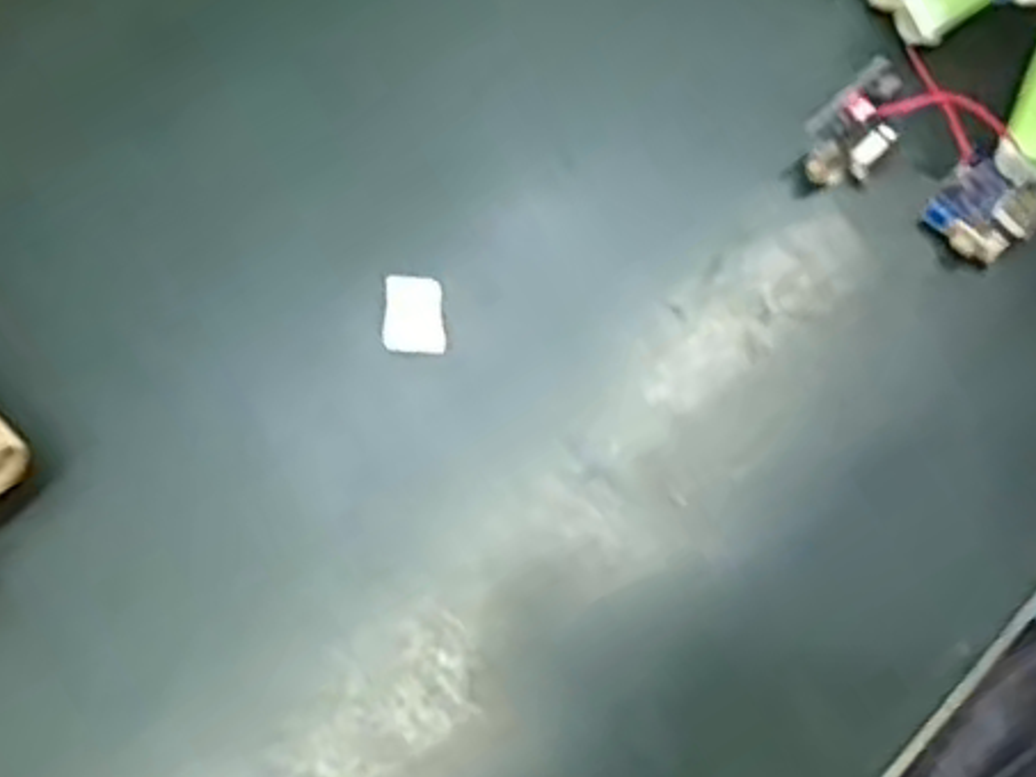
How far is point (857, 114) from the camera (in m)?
0.325
